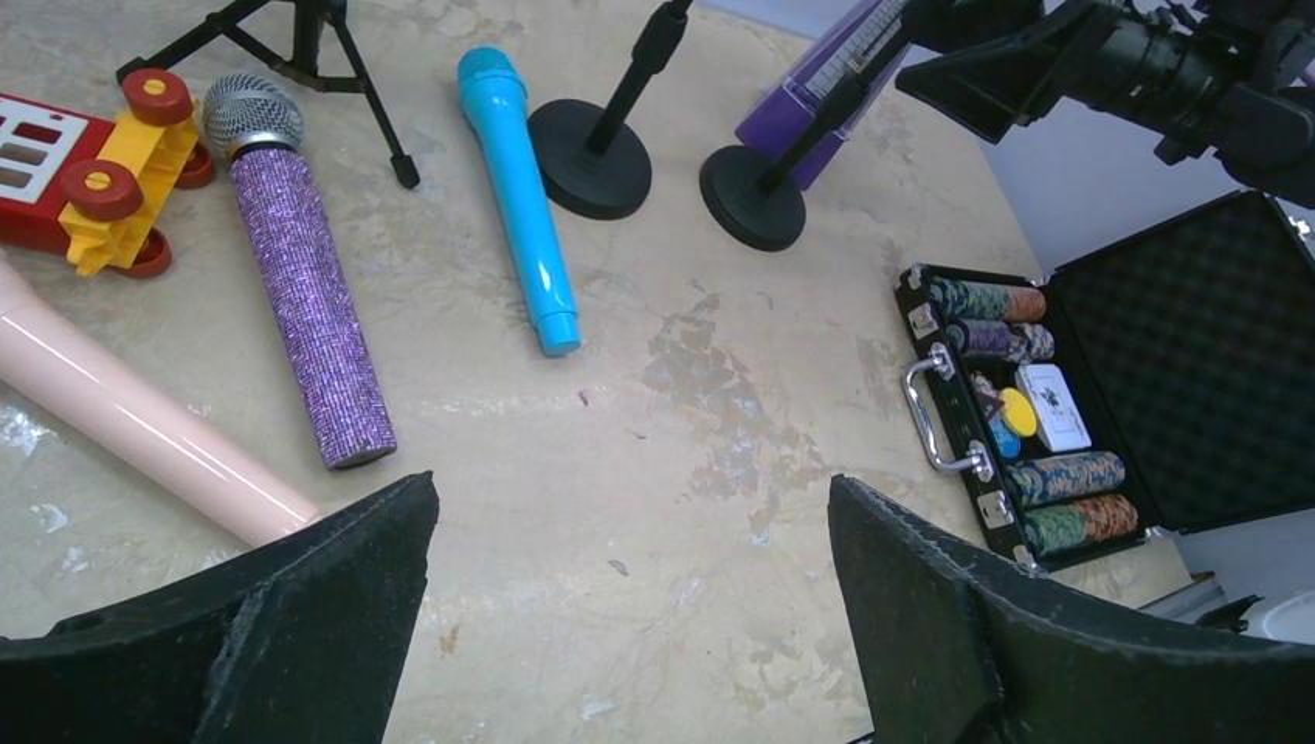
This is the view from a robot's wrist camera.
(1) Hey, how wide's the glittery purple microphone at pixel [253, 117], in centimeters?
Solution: around 3.8 cm
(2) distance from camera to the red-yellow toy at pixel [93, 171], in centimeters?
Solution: around 30.1 cm
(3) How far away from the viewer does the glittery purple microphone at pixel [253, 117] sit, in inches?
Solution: around 14.4 in
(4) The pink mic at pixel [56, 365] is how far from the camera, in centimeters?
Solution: around 28.7 cm
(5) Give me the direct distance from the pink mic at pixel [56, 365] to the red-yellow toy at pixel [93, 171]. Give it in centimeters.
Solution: around 9.0 cm
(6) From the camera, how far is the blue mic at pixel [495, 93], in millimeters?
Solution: around 465 mm
